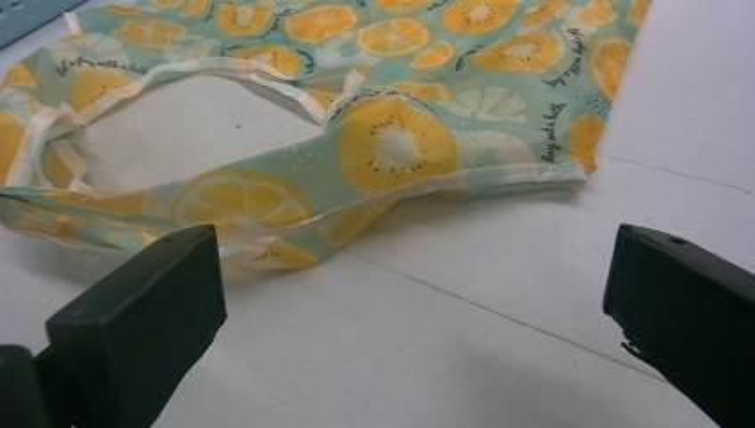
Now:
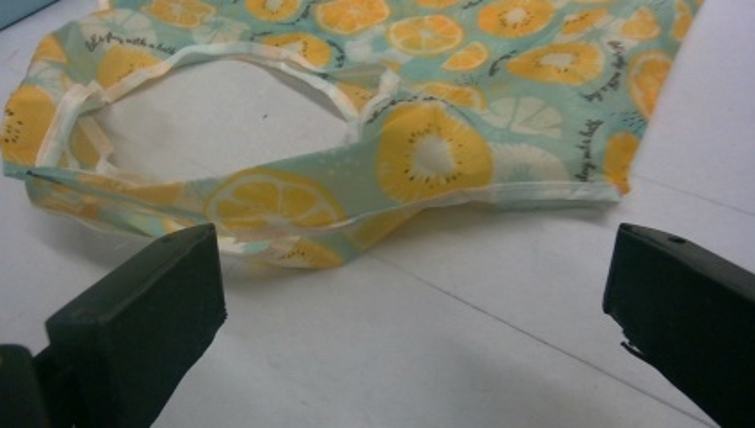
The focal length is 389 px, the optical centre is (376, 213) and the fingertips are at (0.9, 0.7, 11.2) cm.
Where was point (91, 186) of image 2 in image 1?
[59, 201]
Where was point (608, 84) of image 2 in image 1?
[569, 69]
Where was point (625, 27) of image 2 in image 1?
[583, 15]
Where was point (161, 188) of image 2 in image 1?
[126, 196]
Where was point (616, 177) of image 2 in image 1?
[583, 156]
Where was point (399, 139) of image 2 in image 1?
[360, 131]
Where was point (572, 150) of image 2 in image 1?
[536, 133]
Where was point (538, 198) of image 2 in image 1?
[507, 182]
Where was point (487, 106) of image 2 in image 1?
[454, 99]
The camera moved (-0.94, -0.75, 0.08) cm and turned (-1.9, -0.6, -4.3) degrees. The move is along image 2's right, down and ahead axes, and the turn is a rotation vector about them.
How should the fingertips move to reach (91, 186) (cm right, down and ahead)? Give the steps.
In image 1: (59, 201)
Lens distortion: small
Without the rotation = (59, 201) rotated by (1.9, 0.6, 4.3) degrees = (67, 165)
Parallax in x = 67 - 91 = -24 px
Pixels from centre = 67 - 376 = -309 px
Depth = (focal length · move right - pixels from centre · move ahead) / parallax = (389 · (-0.94) - (-309) · 0.08) / (-24) = (-365.66 - (-24.72)) / (-24) = -340.94 / (-24) = 14.2 cm
Right of the camera = (x - centre x) · depth / focal length = (91 - 376) · 14.2 / 389 = -10.4 cm
Down from the camera = (y - centre y) · depth / focal length = (186 - 213) · 14.2 / 389 = -1.0 cm
Offset = (right, down, depth) - fingertips = (-10.4, -1.0, 14.2) - (0.9, 0.7, 11.2) = (-11.3, -1.7, 3.0) cm
Between the fingers? no
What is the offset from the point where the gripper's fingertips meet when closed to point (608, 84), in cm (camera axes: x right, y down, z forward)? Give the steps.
In image 1: (569, 69)
Lens distortion: small
Without the rotation = (569, 69) rotated by (1.9, 0.6, 4.3) degrees = (587, 69)
Parallax in x = 587 - 608 = -21 px
Pixels from centre = 587 - 376 = 211 px
Depth = (focal length · move right - pixels from centre · move ahead) / parallax = (389 · (-0.94) - 211 · 0.08) / (-21) = (-365.66 - 16.88) / (-21) = -382.54 / (-21) = 18.2 cm
Right of the camera = (x - centre x) · depth / focal length = (608 - 376) · 18.2 / 389 = 10.9 cm
Down from the camera = (y - centre y) · depth / focal length = (84 - 213) · 18.2 / 389 = -6.0 cm
Offset = (right, down, depth) - fingertips = (10.9, -6.0, 18.2) - (0.9, 0.7, 11.2) = (10.0, -6.7, 7.0) cm
Between the fingers? no
